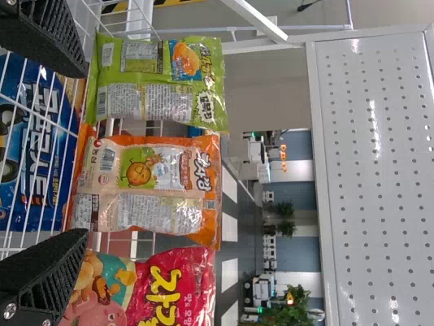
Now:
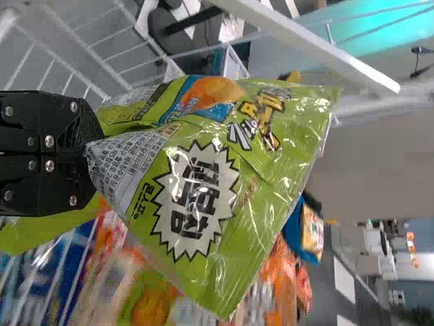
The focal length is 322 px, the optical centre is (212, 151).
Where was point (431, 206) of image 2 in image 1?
[300, 120]
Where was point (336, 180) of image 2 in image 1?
[231, 97]
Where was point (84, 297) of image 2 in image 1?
[90, 167]
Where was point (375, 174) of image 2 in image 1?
[263, 93]
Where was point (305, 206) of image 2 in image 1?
hidden
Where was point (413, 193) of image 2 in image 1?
[288, 110]
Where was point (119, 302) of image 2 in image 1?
[116, 168]
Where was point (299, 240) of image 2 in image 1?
hidden
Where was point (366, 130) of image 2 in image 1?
[259, 55]
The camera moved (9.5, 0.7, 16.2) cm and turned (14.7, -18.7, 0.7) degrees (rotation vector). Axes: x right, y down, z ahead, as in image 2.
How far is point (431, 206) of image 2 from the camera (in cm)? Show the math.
Same point in image 1: (300, 120)
Lens distortion: small
Corrected for the turn = (300, 120) rotated by (-14.7, 18.7, -0.7) degrees = (431, 204)
Parallax in y = 204 − 206 = -2 px, too small to triangulate
Depth by eye ≈ 168.3 cm
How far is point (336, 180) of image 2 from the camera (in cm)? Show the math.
Same point in image 1: (231, 97)
Lens distortion: small
Corrected for the turn = (231, 97) rotated by (-14.7, 18.7, -0.7) degrees = (342, 179)
Parallax in x = 342 − 336 = 6 px, too small to triangulate
Depth by eye ≈ 164.4 cm
